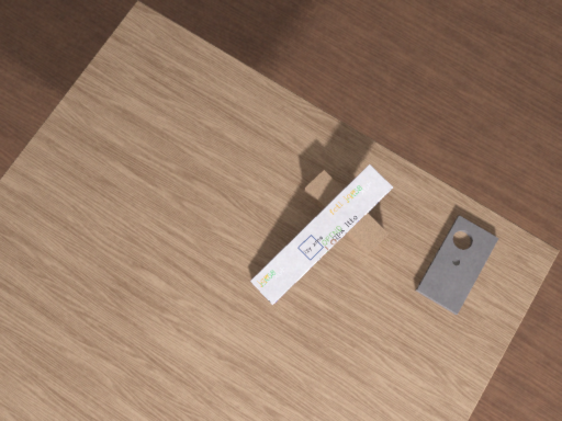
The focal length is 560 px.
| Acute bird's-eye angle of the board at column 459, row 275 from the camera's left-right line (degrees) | 58 |
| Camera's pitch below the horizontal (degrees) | 78 |
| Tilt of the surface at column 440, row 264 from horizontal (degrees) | 1 |
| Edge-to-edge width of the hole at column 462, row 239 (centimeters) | 3.1 |
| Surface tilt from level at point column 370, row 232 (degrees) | 0 |
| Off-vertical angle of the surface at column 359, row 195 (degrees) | 79 |
